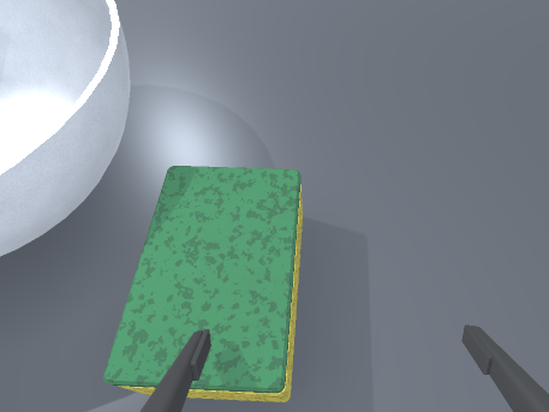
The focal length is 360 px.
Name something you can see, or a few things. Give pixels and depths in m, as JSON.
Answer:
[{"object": "sponge", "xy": [216, 284], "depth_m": 0.131}, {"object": "bowl", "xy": [10, 93], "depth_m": 0.243}]

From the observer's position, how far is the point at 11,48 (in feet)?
0.780

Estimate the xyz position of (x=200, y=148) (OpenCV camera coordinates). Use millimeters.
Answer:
(-42, -33, 222)

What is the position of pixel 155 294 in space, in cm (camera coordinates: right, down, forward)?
(-4.1, 3.2, 13.1)

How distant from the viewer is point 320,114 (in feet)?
0.753

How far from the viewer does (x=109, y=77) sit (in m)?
0.152

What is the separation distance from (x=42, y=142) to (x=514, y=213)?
0.207m

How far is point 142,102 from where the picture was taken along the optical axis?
249mm

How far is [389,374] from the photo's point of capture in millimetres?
141

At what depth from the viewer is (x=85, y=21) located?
213 mm

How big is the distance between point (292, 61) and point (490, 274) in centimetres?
18.8

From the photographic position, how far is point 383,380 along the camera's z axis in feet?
0.459

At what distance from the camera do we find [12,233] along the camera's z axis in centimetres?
14.5
